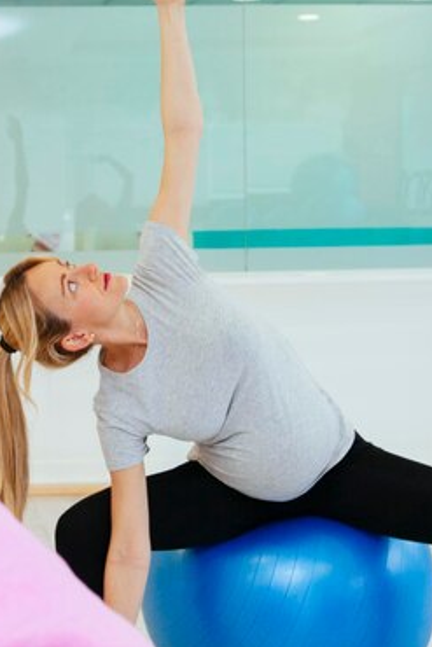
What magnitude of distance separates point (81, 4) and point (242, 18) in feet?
1.97

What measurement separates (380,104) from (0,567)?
5.19 m

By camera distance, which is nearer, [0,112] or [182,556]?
[182,556]

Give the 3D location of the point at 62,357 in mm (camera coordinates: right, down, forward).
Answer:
(-279, 62, 2738)

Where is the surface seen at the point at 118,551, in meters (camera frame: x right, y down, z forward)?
(-0.18, 0.42, 2.77)

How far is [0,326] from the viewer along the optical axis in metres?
2.72

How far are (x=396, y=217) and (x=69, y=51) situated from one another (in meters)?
1.40

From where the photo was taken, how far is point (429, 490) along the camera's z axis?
2824 millimetres

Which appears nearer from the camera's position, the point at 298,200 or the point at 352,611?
the point at 352,611

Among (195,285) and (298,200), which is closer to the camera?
(195,285)

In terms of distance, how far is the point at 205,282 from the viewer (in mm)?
2878

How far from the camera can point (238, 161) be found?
5.83 m

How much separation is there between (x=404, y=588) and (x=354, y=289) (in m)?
2.99

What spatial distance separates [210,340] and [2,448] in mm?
428

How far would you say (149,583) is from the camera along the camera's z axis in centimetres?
300

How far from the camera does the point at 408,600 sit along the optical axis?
9.51 ft

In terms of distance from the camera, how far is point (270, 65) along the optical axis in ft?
19.0

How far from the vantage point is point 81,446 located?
5.71 metres

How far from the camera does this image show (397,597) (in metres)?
2.88

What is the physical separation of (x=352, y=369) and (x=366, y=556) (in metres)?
3.00

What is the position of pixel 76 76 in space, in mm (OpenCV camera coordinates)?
(-525, -926, 5714)
